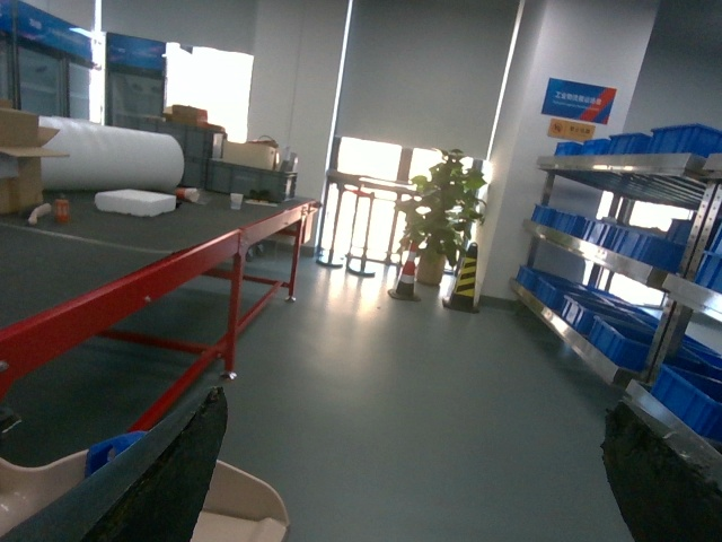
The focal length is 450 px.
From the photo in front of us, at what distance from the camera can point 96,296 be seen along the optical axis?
3.733 feet

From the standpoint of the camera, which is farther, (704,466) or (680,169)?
(680,169)

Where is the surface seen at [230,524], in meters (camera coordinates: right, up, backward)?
(-0.115, -0.204, -0.375)

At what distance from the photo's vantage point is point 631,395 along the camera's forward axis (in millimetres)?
2380

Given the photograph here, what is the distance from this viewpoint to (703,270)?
2057mm

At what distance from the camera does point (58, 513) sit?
2.56 inches

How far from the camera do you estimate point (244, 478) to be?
41.2cm

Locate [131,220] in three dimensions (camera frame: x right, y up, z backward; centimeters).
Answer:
(-106.0, 26.6, -201.3)

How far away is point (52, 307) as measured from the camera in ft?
3.36

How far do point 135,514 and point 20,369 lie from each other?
110.4 centimetres

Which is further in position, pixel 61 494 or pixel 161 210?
pixel 161 210

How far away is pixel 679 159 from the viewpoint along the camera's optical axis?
2.26 meters

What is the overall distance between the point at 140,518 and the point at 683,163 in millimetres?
2749

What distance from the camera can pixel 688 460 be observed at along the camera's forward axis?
7.6cm

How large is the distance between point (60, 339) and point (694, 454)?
122.9cm

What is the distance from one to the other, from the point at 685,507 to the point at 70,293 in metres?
1.31

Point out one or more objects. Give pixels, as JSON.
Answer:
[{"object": "shelf", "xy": [601, 363]}]

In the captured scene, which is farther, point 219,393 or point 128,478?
point 219,393
